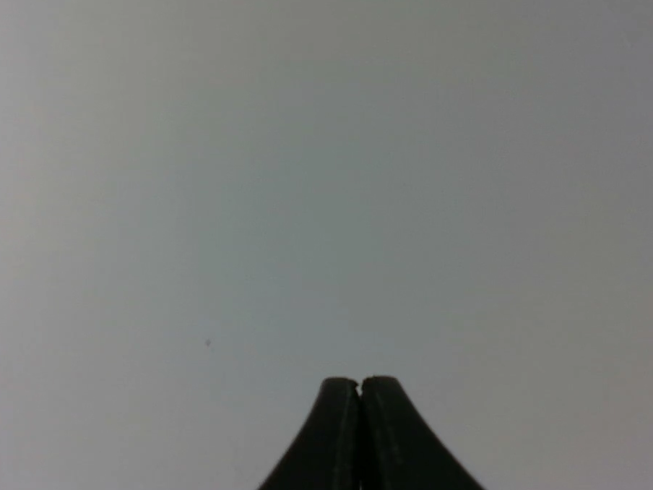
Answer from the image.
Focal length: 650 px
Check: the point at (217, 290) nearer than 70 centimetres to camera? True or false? True.
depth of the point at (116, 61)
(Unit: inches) Around 13.3 inches.
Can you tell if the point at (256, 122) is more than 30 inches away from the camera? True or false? False.
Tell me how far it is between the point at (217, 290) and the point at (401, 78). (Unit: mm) Around 143 millimetres.
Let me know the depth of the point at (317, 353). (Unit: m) Around 0.338 metres.
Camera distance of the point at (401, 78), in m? Around 0.327 metres.
